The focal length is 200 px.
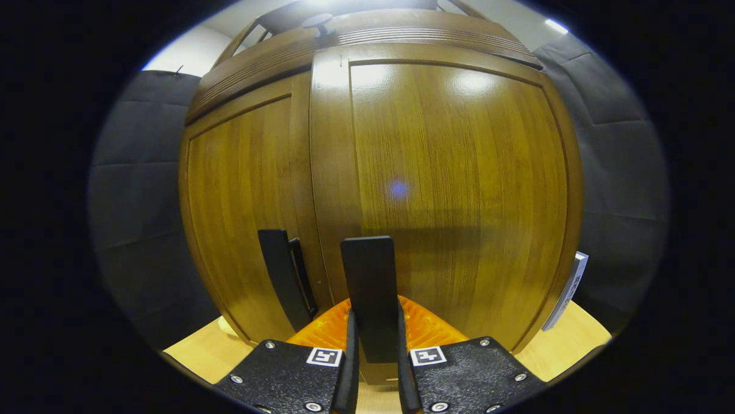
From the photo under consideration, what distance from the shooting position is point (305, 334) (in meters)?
0.081

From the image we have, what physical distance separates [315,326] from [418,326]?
0.058 m

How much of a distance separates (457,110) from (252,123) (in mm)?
175

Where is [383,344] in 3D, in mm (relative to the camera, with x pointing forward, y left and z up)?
(104, -10, -107)

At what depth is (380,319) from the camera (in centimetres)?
10.7

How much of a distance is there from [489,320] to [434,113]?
225mm

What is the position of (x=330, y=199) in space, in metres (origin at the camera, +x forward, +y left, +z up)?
(0.140, 0.027, 0.006)

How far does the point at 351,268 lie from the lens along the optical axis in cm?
11.0

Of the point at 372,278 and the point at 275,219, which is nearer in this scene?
the point at 372,278

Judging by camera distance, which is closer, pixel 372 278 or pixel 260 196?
pixel 372 278

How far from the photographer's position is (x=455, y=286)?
139 mm

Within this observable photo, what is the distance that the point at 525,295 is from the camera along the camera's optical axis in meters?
0.130

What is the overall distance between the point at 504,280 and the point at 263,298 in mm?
246

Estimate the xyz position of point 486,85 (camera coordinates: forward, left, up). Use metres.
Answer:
(0.108, -0.095, 0.113)

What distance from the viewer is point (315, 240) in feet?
0.490

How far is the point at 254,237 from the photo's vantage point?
6.34 inches

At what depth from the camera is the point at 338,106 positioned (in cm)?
12.9

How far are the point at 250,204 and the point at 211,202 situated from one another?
66 millimetres

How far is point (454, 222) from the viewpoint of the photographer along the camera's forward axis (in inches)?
5.16

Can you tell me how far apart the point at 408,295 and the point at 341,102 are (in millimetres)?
182
